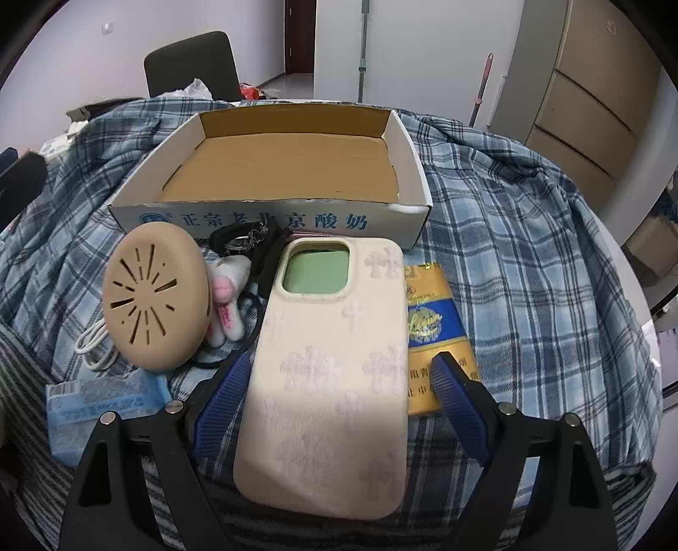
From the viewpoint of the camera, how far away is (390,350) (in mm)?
113

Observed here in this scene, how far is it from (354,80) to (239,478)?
1.446 m

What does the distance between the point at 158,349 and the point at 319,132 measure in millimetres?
277

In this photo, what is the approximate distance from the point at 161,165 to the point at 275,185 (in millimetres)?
129

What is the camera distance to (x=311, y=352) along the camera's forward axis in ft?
0.374

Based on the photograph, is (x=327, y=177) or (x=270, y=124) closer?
(x=327, y=177)

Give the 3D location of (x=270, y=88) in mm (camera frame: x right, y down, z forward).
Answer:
(-857, -2473, 2555)

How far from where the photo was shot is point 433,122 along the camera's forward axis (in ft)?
0.966

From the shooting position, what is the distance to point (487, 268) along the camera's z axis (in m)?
0.168

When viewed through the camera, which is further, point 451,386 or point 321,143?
point 321,143

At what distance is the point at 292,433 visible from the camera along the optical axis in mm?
92

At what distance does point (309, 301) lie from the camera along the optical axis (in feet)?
0.426

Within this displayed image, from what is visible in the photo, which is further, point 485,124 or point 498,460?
point 485,124

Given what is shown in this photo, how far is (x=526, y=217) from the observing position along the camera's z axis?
217 mm

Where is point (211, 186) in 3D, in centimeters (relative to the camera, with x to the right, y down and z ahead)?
(-11.9, -9.1, 21.2)

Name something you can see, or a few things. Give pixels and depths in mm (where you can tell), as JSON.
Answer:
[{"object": "tan round slotted pouch", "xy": [155, 305], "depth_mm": 109}, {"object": "blue plaid cloth", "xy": [530, 263], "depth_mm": 189}, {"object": "empty cardboard box", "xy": [293, 170], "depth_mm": 227}, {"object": "cream phone case", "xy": [335, 365], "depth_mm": 110}, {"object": "blue wipes packet", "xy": [102, 407]}]

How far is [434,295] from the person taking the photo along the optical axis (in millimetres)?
142

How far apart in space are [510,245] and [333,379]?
19.8cm
